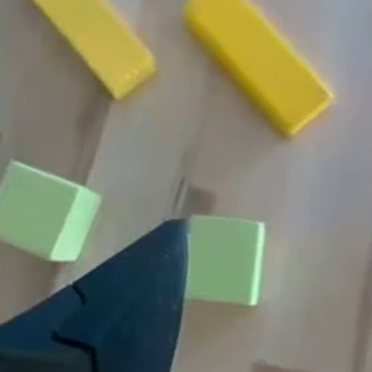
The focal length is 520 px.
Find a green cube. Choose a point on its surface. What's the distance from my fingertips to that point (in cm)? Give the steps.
Where the fingertips would meet: at (301, 242), depth ≈ 10.9 cm
Green cube: at (226, 261), depth ≈ 18.8 cm
Ahead = object depth - fingertip depth = 18.8 - 10.9 = 7.9 cm
Right of the fingertips ≈ -1.9 cm
Down from the fingertips ≈ 2.0 cm
Total distance = √(ahead² + right² + down²) = √(7.9² + (-1.9)² + 2.0²) = 8.4 cm
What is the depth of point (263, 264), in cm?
21.5
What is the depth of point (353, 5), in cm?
23.9
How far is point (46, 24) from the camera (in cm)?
23.9
